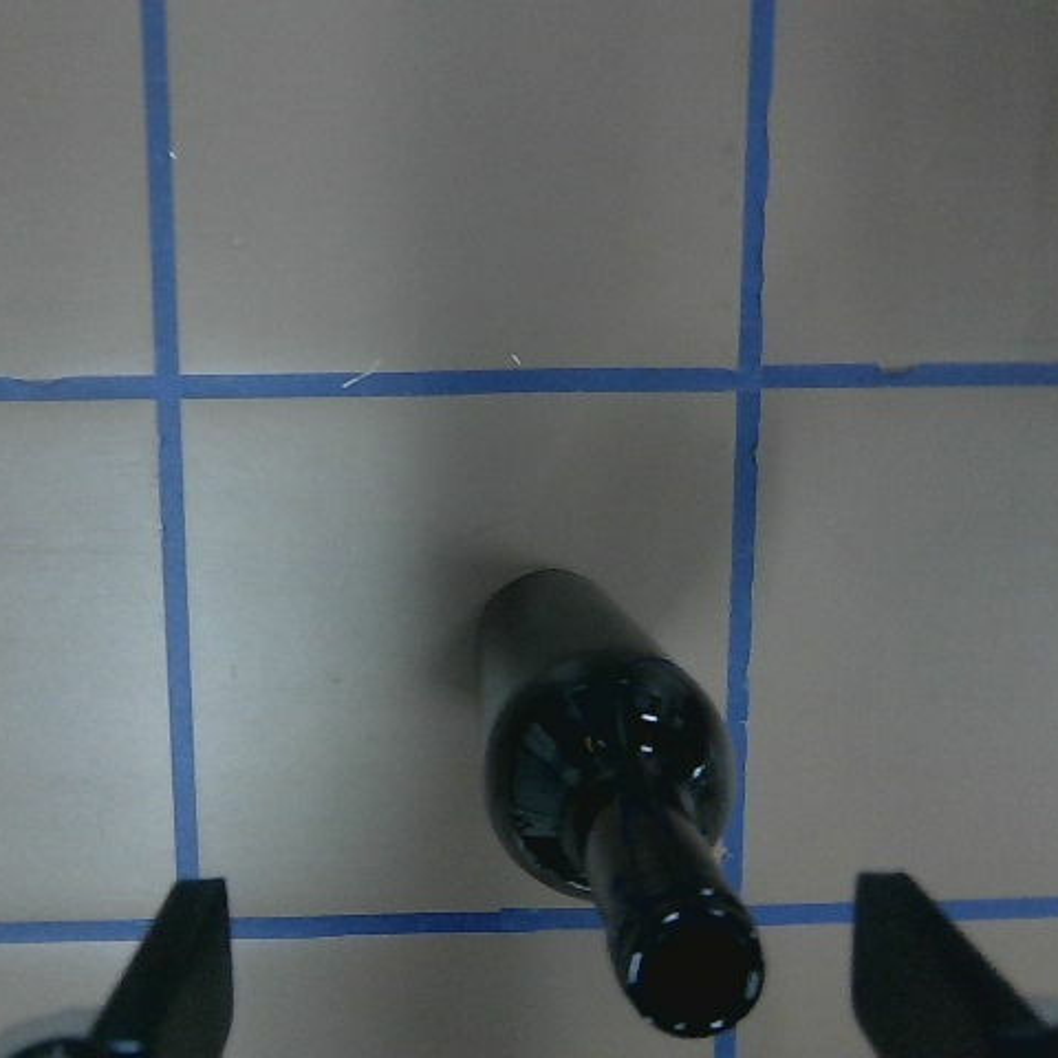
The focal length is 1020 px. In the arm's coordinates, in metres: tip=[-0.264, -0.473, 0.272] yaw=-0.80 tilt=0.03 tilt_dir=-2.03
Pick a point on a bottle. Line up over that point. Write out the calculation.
Bottle: at (609, 761)
Going straight down, the gripper lands at: (479, 581)
Error right in the picture ≈ 0.029 m
Error up in the picture ≈ -0.015 m
Picture right, in the arm's axes = (cos(yaw), sin(yaw)) = (cos(-0.80), sin(-0.80)) = (0.697, -0.717)
Picture up, in the arm's axes = (-sin(yaw), cos(yaw)) = (0.717, 0.697)
Move = error right × picture right + error up × picture up = 0.029 × (0.697, -0.717) + (-0.015) × (0.717, 0.697) = (0.009, -0.031) m
New position = tip + move = (-0.264, -0.473) + (0.009, -0.031) = (-0.255, -0.504) m
Distance to move = √(0.009² + (-0.031)²) = 0.032 m
Lined up to begin with (within 0.02 m)? 0.032 ≥ 0.02, so no
